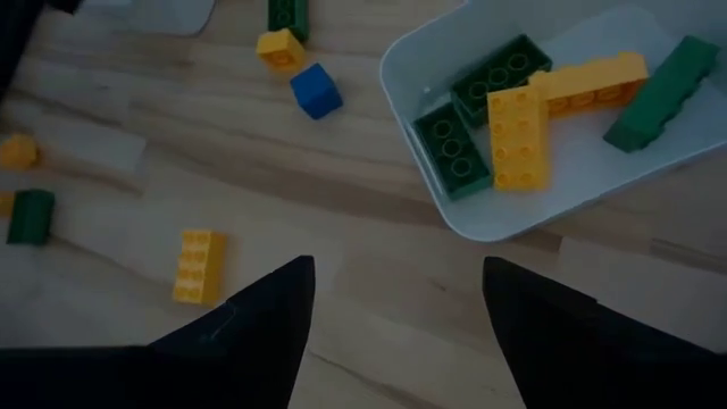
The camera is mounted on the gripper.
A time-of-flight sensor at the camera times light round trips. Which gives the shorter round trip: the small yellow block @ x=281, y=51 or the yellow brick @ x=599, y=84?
the yellow brick
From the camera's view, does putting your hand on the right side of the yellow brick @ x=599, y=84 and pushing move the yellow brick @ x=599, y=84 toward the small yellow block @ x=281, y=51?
yes
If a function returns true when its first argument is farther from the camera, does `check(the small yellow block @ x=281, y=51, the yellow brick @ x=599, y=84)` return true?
yes
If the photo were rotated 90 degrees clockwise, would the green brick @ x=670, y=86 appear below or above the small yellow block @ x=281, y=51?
below
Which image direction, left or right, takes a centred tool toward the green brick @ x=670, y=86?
right
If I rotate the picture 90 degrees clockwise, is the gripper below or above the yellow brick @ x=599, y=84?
above
